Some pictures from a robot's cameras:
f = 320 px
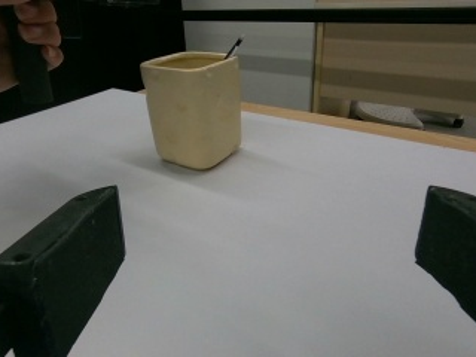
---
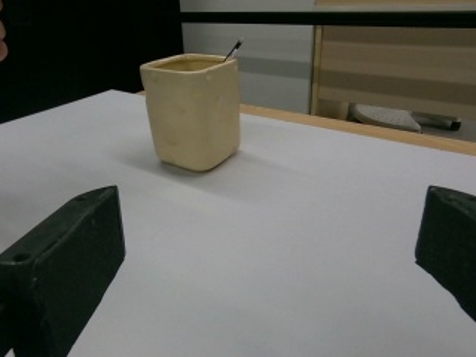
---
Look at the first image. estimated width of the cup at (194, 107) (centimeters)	9.9
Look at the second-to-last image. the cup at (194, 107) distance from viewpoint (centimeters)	30.9
